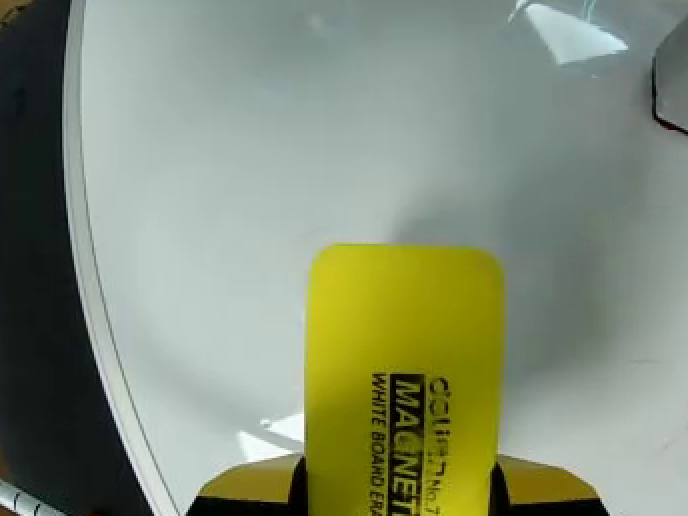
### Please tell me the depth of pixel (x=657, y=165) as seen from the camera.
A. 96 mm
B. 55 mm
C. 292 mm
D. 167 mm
D.

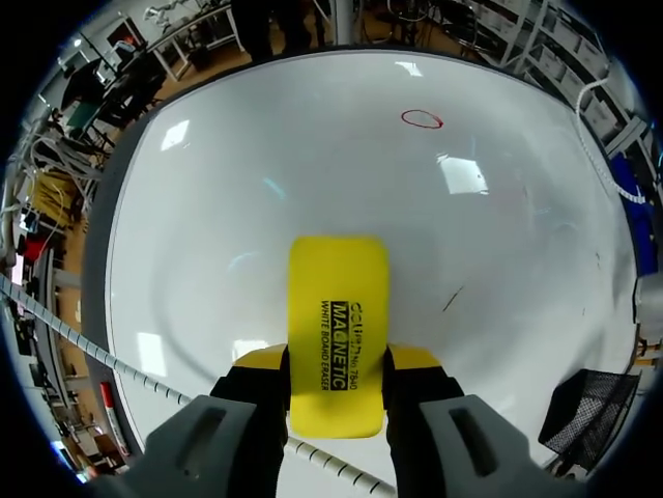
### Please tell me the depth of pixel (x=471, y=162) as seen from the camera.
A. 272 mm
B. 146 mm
B.

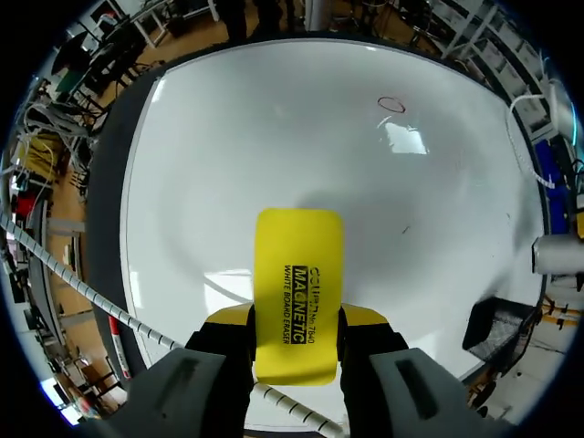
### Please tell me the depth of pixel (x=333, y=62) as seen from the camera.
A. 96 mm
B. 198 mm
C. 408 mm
B.

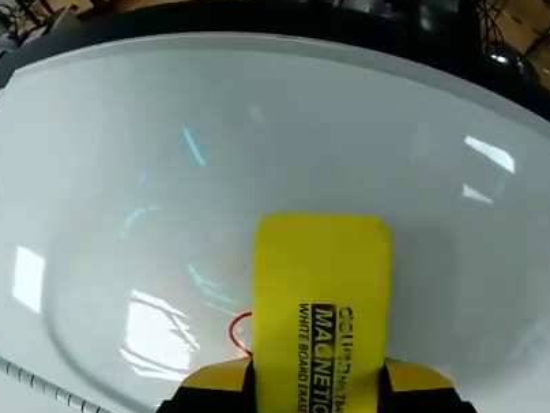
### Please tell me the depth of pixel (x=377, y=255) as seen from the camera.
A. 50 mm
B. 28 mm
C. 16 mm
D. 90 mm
D.

